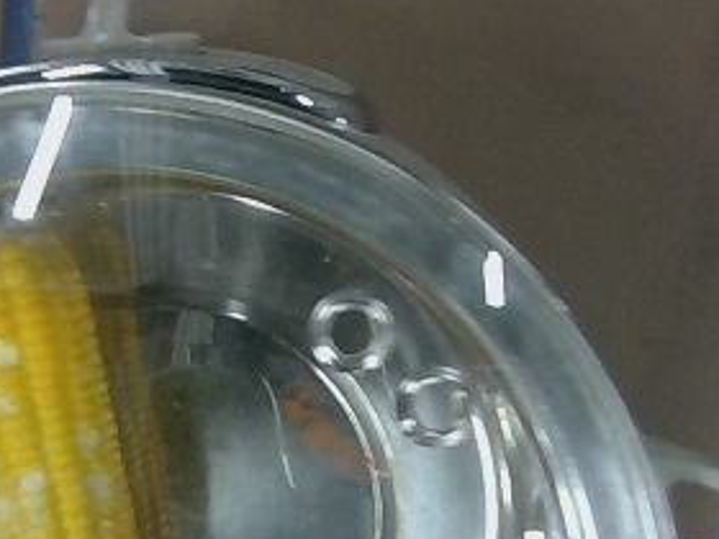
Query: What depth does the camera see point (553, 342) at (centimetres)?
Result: 24.4 cm
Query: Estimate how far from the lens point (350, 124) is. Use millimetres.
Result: 240 mm
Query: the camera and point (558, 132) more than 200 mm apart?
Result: yes
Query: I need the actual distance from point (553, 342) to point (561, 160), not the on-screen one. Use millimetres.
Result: 138 mm
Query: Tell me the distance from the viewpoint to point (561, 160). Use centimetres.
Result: 37.1 cm
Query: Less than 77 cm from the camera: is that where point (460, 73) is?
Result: yes
